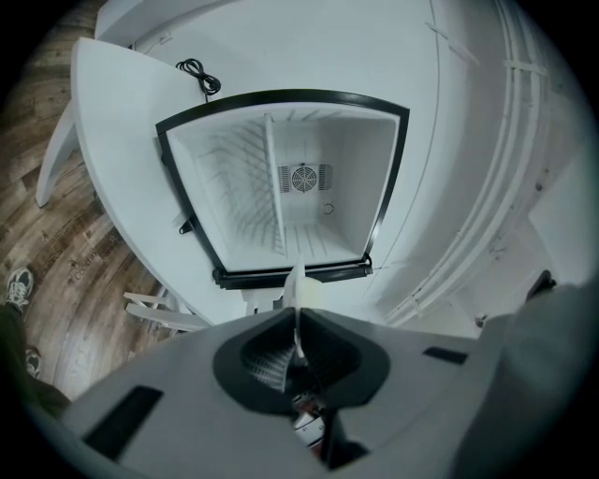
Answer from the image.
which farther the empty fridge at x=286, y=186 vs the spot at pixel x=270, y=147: The empty fridge at x=286, y=186.
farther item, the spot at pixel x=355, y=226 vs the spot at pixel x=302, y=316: The spot at pixel x=355, y=226.
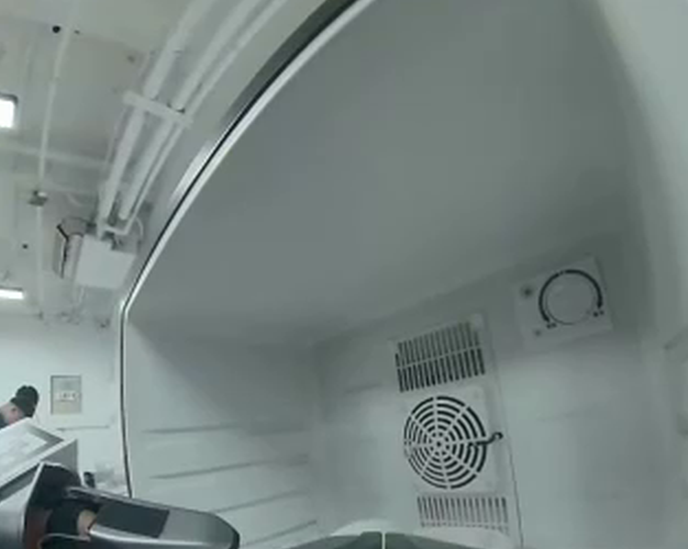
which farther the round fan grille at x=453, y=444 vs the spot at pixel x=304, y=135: The round fan grille at x=453, y=444.
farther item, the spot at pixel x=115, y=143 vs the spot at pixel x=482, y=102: The spot at pixel x=115, y=143.
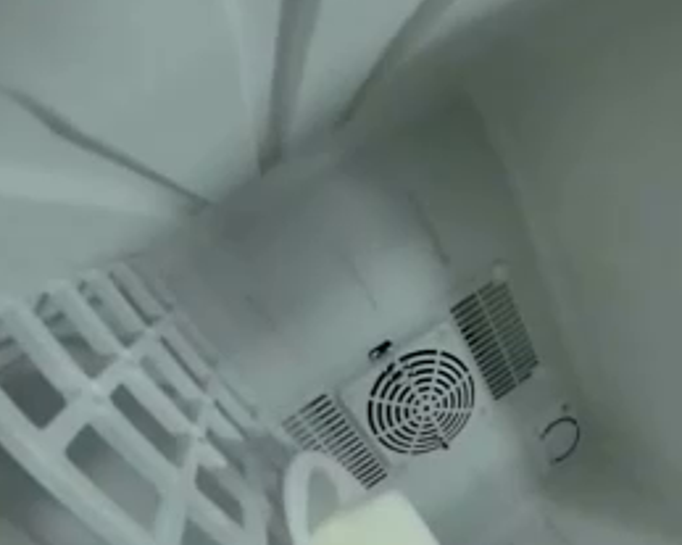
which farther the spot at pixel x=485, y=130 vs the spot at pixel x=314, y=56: The spot at pixel x=485, y=130.
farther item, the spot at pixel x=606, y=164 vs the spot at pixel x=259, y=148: The spot at pixel x=606, y=164.
